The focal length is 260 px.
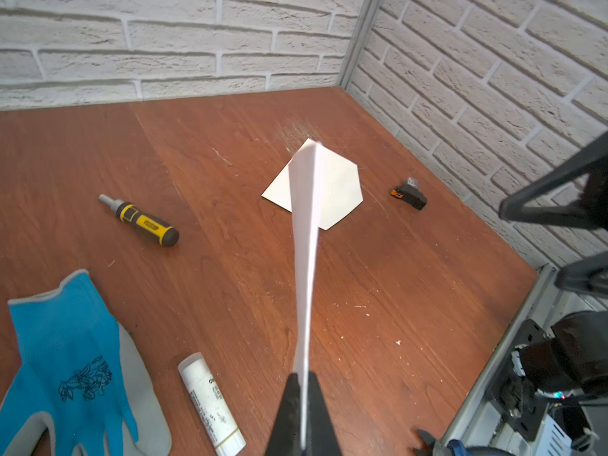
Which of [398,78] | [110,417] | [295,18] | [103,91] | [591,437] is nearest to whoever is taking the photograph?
[110,417]

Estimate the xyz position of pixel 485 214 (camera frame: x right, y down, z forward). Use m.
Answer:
(0.470, -0.031, 0.669)

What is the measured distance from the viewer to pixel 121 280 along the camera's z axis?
31.0 cm

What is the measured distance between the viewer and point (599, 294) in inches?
5.47

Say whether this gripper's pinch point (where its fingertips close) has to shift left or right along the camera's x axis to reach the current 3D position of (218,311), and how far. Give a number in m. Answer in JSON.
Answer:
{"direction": "left", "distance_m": 0.107}

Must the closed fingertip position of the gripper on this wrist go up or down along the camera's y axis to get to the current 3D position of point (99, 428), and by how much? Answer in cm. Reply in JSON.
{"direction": "down", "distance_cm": 11.0}

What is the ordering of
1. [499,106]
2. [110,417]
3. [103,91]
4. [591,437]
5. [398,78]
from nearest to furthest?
[110,417], [591,437], [103,91], [499,106], [398,78]

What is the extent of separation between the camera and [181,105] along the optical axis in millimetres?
538

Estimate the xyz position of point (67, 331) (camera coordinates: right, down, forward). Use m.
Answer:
(-0.239, 0.098, 0.254)

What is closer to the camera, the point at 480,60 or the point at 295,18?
the point at 480,60

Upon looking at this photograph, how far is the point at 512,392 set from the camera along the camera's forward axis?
36.7 cm

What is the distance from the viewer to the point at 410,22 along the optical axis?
0.668 m

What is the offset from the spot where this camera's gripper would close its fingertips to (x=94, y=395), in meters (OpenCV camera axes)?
(-0.195, 0.093, 0.142)

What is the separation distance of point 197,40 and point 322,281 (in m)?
0.521

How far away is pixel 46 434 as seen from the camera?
21.7 centimetres

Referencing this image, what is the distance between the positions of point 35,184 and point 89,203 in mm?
73

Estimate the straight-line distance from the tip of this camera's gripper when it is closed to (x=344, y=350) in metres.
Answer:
0.274

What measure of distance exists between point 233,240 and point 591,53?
68.4 cm

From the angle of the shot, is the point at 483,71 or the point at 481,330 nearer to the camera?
the point at 481,330

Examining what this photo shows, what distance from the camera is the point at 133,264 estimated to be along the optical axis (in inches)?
12.80

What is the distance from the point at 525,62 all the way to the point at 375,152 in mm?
322

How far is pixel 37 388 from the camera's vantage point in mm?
222

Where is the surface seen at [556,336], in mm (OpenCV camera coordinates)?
(340, 137, 341)

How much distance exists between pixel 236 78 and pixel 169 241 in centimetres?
47.2

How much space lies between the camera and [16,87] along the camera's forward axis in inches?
16.56

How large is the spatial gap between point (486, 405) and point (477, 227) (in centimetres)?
36.7

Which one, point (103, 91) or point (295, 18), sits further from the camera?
point (295, 18)
